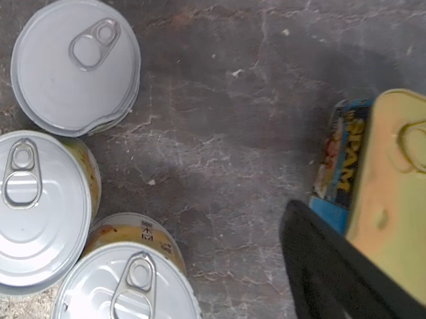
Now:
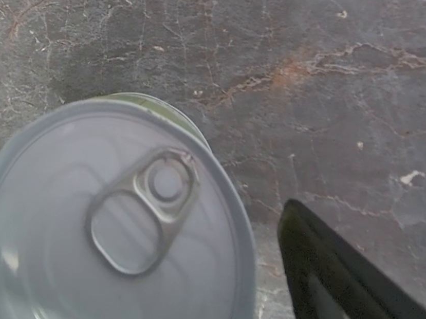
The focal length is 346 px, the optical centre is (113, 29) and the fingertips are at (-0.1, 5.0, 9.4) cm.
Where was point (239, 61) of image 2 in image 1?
[154, 11]
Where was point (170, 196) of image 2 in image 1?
[107, 38]
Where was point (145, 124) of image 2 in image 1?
[100, 9]
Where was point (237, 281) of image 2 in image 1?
[133, 71]
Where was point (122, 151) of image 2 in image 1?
[89, 19]
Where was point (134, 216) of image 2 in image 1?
[91, 45]
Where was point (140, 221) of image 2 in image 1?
[94, 47]
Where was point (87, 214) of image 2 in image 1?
[70, 44]
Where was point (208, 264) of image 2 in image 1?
[121, 66]
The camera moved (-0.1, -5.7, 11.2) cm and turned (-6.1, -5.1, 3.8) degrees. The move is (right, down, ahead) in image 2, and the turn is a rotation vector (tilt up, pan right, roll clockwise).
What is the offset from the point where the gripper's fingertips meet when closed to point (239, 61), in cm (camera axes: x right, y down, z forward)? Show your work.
Same point in image 1: (154, 11)
Lens distortion: small
With the camera's turn undone = (154, 11) rotated by (6.1, 5.1, -3.8) degrees = (184, -31)
Shift in y = -31 - 61 = -92 px
Pixels from centre = -31 - 29 = -60 px
Depth = (focal length * move down - pixels from centre * move ahead) / shift = (346 * (-5.7) - (-60) * 11.2) / (-92) = (-1972.2 - (-672)) / (-92) = -1300.2 / (-92) = 14.1 cm
Right of the camera = (x - centre x) * depth / focal length = (239 - 113) * 14.1 / 346 = 5.1 cm
Down from the camera = (y - centre y) * depth / focal length = (61 - 29) * 14.1 / 346 = 1.3 cm
Offset = (right, down, depth) - fingertips = (5.1, 1.3, 14.1) - (-0.1, 5.0, 9.4) = (5.2, -3.7, 4.7) cm
Would the fingertips close on that exact spot? no
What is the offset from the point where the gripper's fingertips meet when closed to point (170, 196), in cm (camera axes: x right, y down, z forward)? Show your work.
Same point in image 1: (107, 38)
Lens distortion: small
With the camera's turn undone = (107, 38) rotated by (6.1, 5.1, -3.8) degrees = (137, 0)
Shift in y = 0 - 196 = -196 px
Pixels from centre = 0 - 29 = -29 px
Depth = (focal length * move down - pixels from centre * move ahead) / shift = (346 * (-5.7) - (-29) * 11.2) / (-196) = (-1972.2 - (-324.8)) / (-196) = -1647.4 / (-196) = 8.4 cm
Right of the camera ≈ 1.4 cm
Down from the camera ≈ 3.8 cm
Offset = (right, down, depth) - fingertips = (1.4, 3.8, 8.4) - (-0.1, 5.0, 9.4) = (1.5, -1.2, -1.0) cm
Would the fingertips close on that exact spot? maybe
